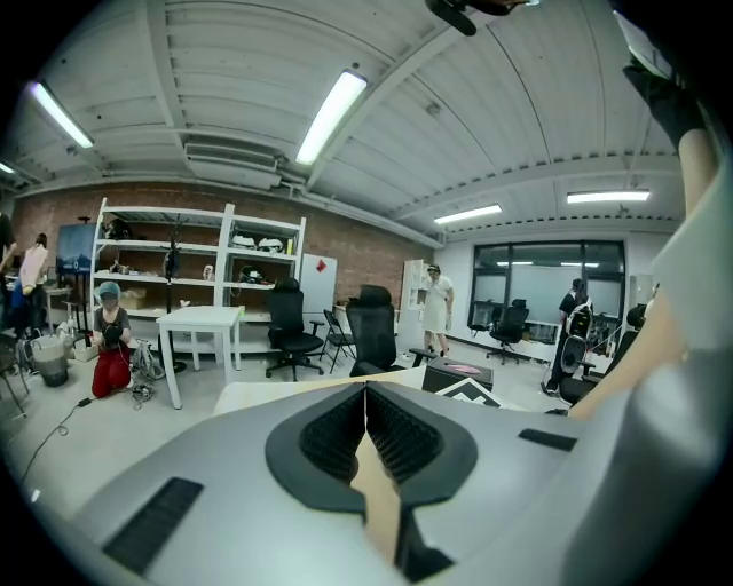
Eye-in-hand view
The distance from the surface at [338, 164] to the surface at [221, 274] is 7.4 feet.
From the surface at [501, 370] to the surface at [348, 206] it is 13.3 feet.
From the surface at [211, 229] to the surface at [518, 347] it is 20.7 feet.
Measured from the camera, the surface at [285, 218] is 8.9 feet away.
Between the surface at [348, 206] and the surface at [221, 274], the greater distance from the camera belongs to the surface at [348, 206].
The distance between the lens and the surface at [338, 164] is 7.3 feet.
Looking through the camera, the surface at [518, 347] is about 10.0 feet away.
Of the surface at [501, 370] and the surface at [211, 229], the one with the larger depth is the surface at [501, 370].
